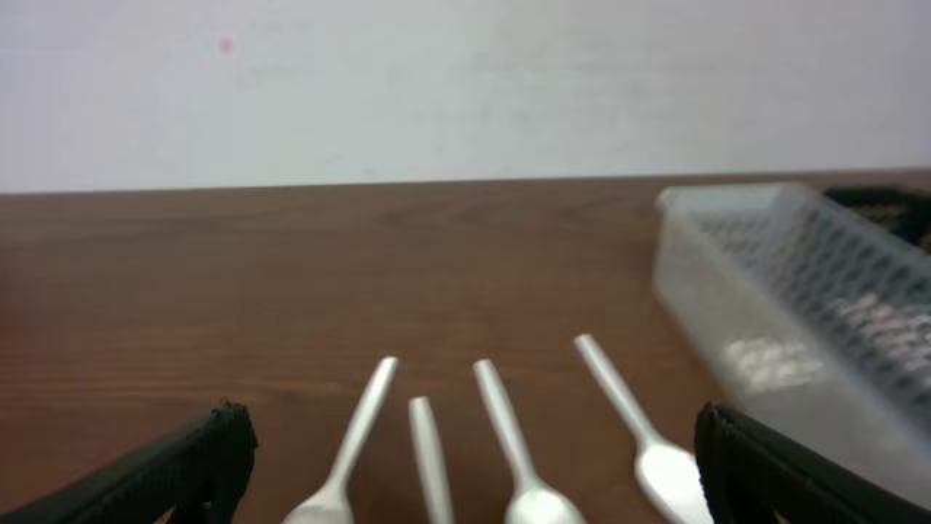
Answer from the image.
1. Report fingertip-to-white plastic utensil @ [428, 449] range. I need it in millimetres. Number only.
205
2. If the gripper were to line up with the white perforated basket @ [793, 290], would it shift left or right?
right
3. is the spoon @ [534, 495] left of the jaws
True or false?
False.
4. Up or down in the image to point at the spoon @ [534, 495]?
down
5. Depth estimate for the white perforated basket, please. I need it in millimetres. Number only.
392
6. Does the TCP fall short of the spoon @ [534, 495] after 200 millimetres along its heading? True or false?
False.
